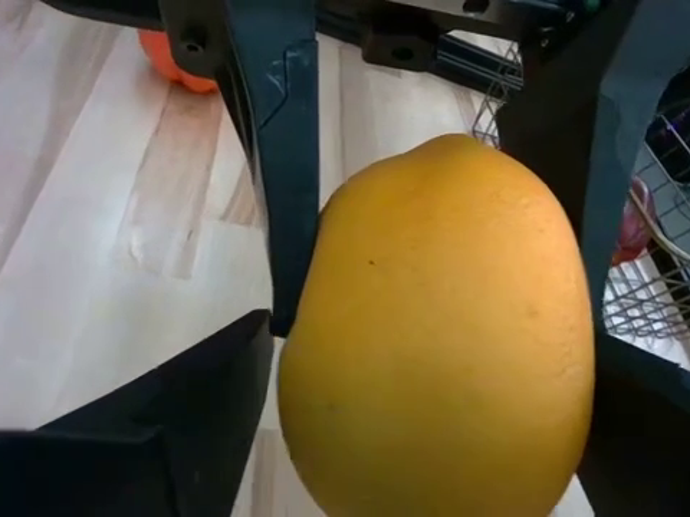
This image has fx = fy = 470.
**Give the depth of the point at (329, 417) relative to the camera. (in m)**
I'd estimate 0.071 meters.

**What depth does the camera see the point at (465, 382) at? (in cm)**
6.5 centimeters or so.

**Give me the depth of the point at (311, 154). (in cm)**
Roughly 8.6 centimeters from the viewpoint.

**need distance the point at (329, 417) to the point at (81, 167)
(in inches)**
About 11.0 inches.

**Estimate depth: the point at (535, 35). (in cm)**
Somewhere near 12.2 centimeters.

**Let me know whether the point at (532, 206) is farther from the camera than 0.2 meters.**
no

